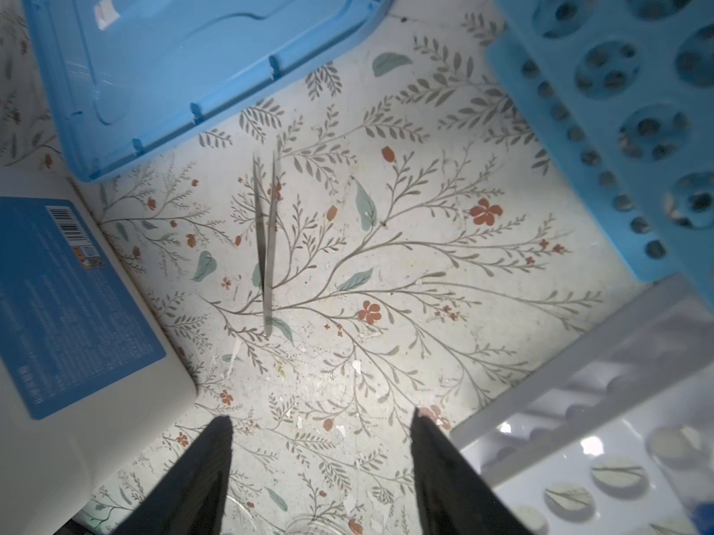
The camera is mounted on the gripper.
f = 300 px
Prompt: Give me the range from the camera to the blue rack @ x=651, y=138. Measure in centimetres.
Response: Roughly 11.0 centimeters.

Prompt: how far away is the spot at pixel x=37, y=194 from the camera in this shot
Measure in centimetres.
Response: Roughly 25.4 centimeters.

Prompt: Estimate the extra distance from the camera to the spot at pixel x=538, y=508 compared with the spot at pixel x=551, y=18. Measure in centimetres.
Response: Roughly 3.6 centimeters.

Prompt: How distant is the blue rack @ x=651, y=138 from the tweezers @ x=266, y=245, in centimetres?
Response: Roughly 20.3 centimeters.

